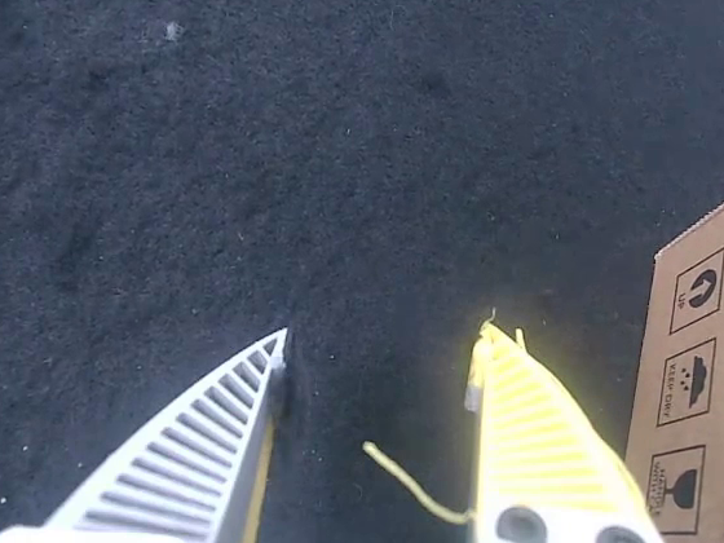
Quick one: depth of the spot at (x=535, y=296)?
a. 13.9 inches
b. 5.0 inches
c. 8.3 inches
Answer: c
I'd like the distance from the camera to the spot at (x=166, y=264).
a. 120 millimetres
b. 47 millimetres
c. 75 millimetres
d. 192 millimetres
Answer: d
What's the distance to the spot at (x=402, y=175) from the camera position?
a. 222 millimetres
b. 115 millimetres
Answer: a
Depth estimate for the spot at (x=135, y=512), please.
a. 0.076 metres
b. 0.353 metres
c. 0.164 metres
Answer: a
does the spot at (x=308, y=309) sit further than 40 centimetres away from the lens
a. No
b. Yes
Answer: a
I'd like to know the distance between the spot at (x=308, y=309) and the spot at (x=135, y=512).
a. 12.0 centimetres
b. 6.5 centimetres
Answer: a
